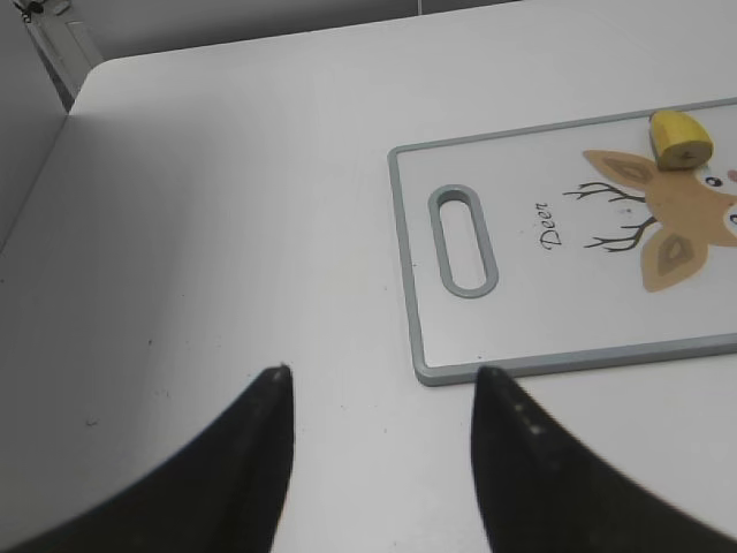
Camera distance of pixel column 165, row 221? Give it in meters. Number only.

0.477

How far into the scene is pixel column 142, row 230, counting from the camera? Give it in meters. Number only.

0.474

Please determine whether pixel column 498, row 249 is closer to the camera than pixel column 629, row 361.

No

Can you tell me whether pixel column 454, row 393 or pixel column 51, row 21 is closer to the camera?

pixel column 454, row 393

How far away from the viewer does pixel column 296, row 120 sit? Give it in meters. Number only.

0.544

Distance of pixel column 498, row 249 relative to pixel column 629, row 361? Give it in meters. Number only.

0.114

